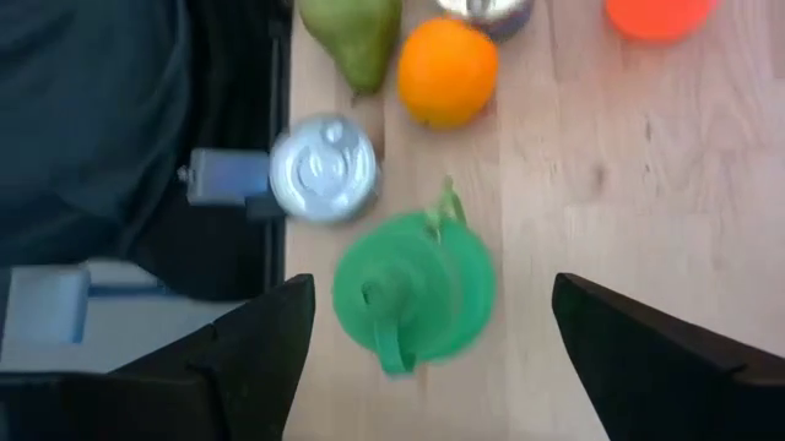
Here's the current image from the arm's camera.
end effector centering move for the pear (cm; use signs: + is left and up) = (4.2, 9.0)
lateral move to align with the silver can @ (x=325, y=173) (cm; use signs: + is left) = 6.3
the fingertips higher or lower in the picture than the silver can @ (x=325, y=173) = lower
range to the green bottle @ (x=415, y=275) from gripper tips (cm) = 2.7
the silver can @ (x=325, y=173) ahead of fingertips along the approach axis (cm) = 20.2
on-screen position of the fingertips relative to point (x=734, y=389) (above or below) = above
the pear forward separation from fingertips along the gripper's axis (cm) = 23.5
